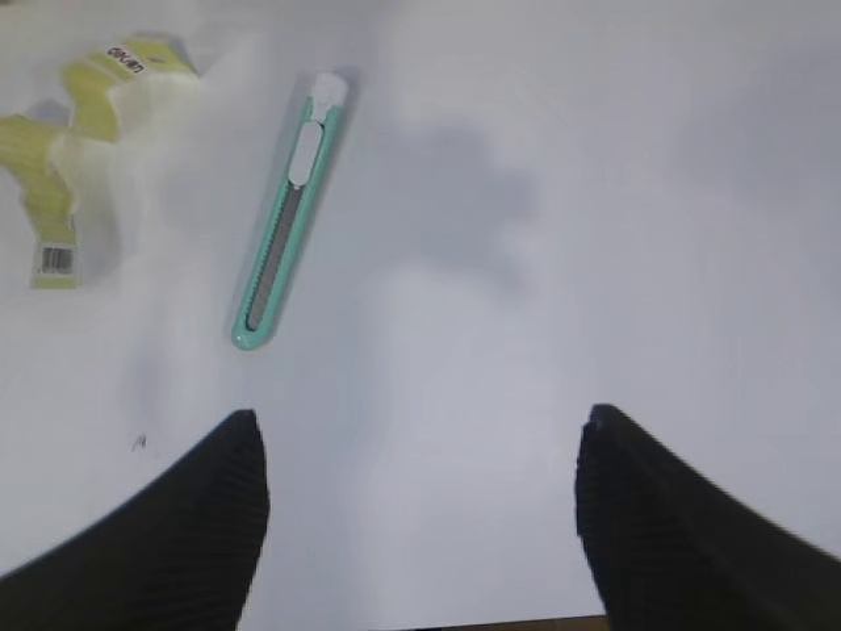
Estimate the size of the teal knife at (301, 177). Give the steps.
Real size ≈ 12.6 cm
Edges: (246, 350), (335, 75)
Size in the image = √((335 - 246)² + (350 - 75)²) = 289 px
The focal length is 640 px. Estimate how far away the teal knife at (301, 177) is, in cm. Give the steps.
Depth = focal length · real size / size in the image = 640 · 12.6 / 289 = 27.9 cm
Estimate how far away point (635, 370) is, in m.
0.289
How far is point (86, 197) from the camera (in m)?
0.294
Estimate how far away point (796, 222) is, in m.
0.284
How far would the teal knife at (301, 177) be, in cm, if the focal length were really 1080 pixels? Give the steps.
Depth = focal length · real size / size in the image = 1080 · 12.6 / 289 = 47.1 cm
